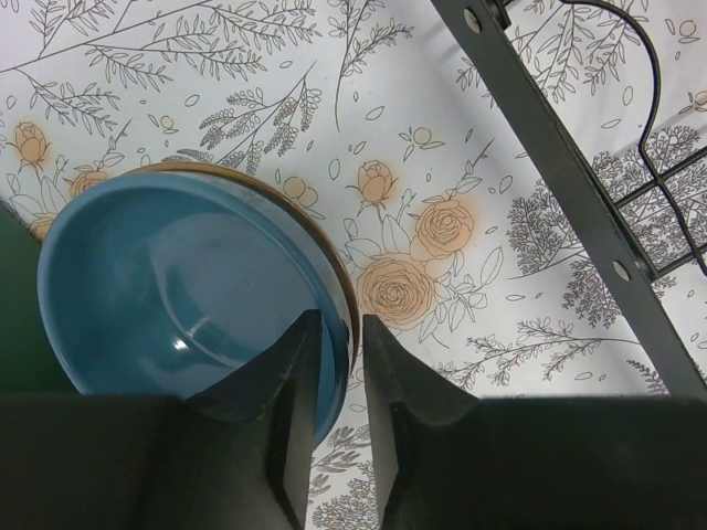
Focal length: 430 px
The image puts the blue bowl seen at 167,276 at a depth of 6 in.
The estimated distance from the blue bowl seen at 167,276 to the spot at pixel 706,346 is 10 in.
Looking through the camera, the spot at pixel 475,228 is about 8 in away.
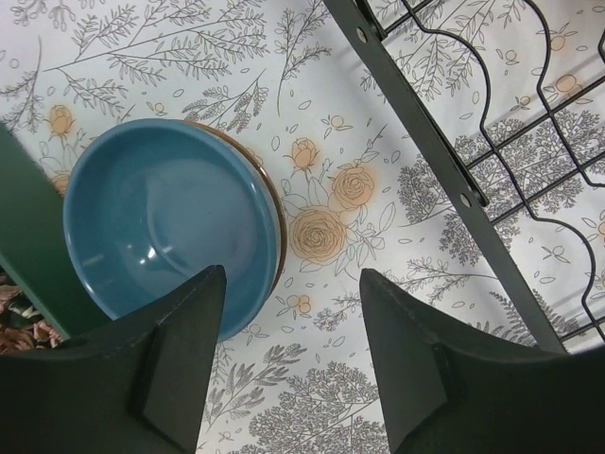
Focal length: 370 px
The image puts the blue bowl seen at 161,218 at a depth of 8 in.
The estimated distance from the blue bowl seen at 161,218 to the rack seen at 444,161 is 6 in.
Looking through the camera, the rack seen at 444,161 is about 7 in away.
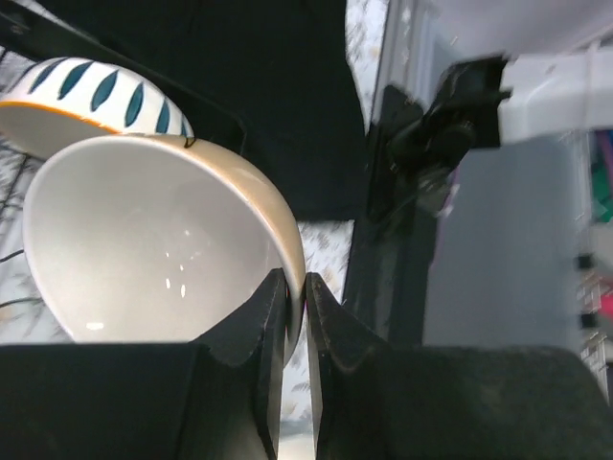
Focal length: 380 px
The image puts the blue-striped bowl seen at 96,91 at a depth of 7 in.
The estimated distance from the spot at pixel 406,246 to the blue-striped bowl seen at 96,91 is 14 in.
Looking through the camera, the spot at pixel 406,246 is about 18 in away.
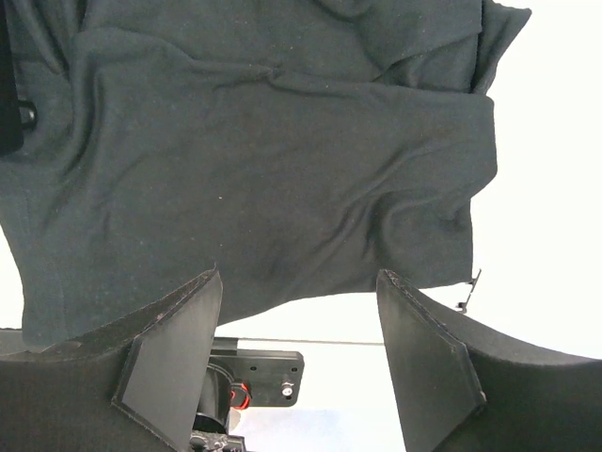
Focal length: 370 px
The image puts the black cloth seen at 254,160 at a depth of 10 in.
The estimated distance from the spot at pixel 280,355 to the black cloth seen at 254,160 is 8 in.
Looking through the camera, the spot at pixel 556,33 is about 10 in away.
